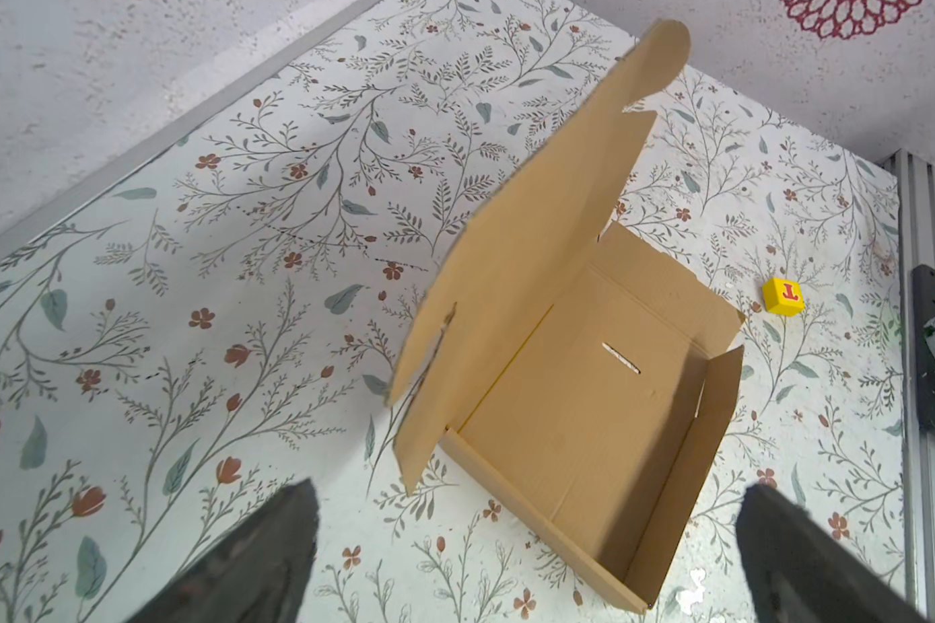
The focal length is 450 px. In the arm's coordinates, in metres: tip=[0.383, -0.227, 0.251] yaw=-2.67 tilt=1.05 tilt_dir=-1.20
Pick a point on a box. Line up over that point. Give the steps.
Box: at (580, 385)
Spot straight below the gripper: (463, 546)
Offset right in the picture: about 0.085 m
Offset up in the picture: about 0.105 m
Picture right, in the arm's axes = (cos(yaw), sin(yaw)) = (cos(-2.67), sin(-2.67)) = (-0.891, -0.454)
Picture up, in the arm's axes = (-sin(yaw), cos(yaw)) = (0.454, -0.891)
Move = offset right * picture right + offset up * picture up = 0.085 * (-0.891, -0.454) + 0.105 * (0.454, -0.891) = (-0.028, -0.132) m
Goal = tip + move = (0.383, -0.227) + (-0.028, -0.132) = (0.355, -0.359) m
Length of the move = sqrt((-0.028)^2 + (-0.132)^2) = 0.135 m
Lined up to begin with (within 0.02 m)? 0.135 >= 0.02, so no
